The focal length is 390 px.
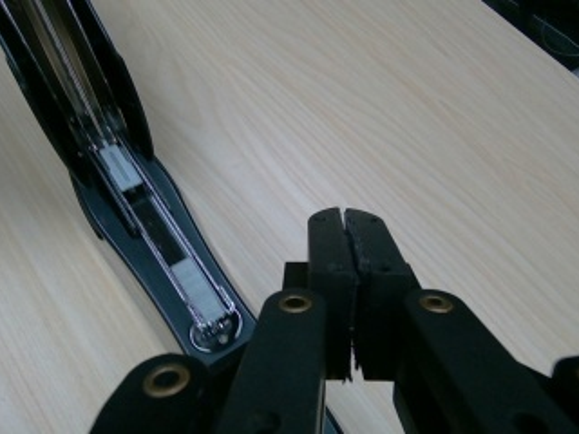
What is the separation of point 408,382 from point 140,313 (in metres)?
0.183

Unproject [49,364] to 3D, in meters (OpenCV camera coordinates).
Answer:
(-0.120, 0.074, 0.202)

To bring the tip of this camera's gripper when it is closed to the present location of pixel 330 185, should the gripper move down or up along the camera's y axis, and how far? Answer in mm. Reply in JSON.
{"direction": "up", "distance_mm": 29}

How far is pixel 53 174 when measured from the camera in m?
0.250

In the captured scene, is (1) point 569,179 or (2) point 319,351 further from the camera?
(1) point 569,179

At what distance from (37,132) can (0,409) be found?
16.5 centimetres

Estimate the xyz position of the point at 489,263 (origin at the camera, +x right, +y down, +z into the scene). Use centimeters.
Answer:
(14.1, 3.3, 27.0)

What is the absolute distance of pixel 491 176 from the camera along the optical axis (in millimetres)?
308

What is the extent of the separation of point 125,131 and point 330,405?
188 millimetres

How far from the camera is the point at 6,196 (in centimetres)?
23.9

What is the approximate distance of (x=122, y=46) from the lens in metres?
0.309

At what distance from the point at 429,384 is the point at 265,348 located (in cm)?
2.6

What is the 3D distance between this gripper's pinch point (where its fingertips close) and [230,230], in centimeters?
14.8

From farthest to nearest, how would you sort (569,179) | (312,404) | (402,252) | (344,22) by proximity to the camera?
(344,22), (569,179), (402,252), (312,404)

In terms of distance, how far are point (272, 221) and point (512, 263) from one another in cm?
17.4

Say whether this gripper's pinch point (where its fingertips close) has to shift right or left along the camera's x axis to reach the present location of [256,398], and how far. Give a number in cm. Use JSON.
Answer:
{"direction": "left", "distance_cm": 1.8}

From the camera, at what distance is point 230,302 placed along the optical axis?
183 millimetres

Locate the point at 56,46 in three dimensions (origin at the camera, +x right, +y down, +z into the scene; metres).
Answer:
(-0.108, -0.079, 0.186)

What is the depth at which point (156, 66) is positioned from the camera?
0.305 metres

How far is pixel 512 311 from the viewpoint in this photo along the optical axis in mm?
255

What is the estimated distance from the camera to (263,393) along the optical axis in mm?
53

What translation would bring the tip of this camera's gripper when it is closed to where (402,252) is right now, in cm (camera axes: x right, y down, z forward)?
(6.3, 1.7, 15.1)

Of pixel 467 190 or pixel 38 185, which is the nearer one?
pixel 38 185

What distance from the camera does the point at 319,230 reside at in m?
0.098

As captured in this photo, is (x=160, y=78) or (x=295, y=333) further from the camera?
(x=160, y=78)

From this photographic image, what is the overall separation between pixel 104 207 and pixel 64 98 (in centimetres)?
6.2

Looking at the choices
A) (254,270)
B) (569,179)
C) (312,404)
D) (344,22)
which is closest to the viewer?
(312,404)
